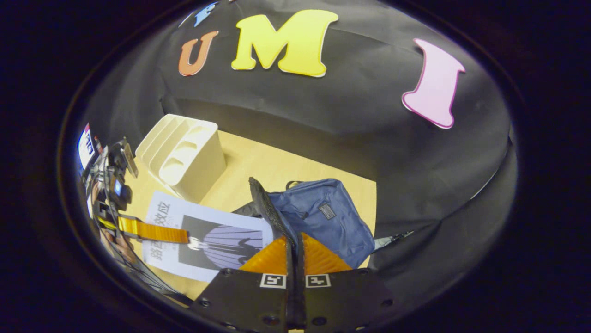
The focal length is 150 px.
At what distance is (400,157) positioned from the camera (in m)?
0.37

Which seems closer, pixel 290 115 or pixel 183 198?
pixel 183 198

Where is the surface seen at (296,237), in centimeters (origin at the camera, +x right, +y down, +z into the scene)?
(0.3, 5.5, 12.4)

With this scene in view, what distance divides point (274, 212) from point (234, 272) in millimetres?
76

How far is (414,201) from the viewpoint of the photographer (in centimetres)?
43.2

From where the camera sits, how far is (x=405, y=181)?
411mm

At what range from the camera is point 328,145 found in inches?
18.74

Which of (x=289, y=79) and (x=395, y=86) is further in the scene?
(x=289, y=79)

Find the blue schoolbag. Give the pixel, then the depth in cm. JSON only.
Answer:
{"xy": [330, 217], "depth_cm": 36.6}

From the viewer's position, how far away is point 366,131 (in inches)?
14.52

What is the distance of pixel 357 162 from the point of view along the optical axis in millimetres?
479

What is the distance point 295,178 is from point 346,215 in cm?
23.2

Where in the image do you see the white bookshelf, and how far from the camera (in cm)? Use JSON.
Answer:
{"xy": [185, 155], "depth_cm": 35.9}

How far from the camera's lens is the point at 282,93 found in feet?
1.31

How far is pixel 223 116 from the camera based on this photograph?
57.9 cm

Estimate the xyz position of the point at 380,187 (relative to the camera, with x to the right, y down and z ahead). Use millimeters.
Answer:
(323, 27, 489)

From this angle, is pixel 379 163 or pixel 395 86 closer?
pixel 395 86

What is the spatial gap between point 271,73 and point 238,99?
185 millimetres

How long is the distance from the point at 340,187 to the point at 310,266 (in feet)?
1.09
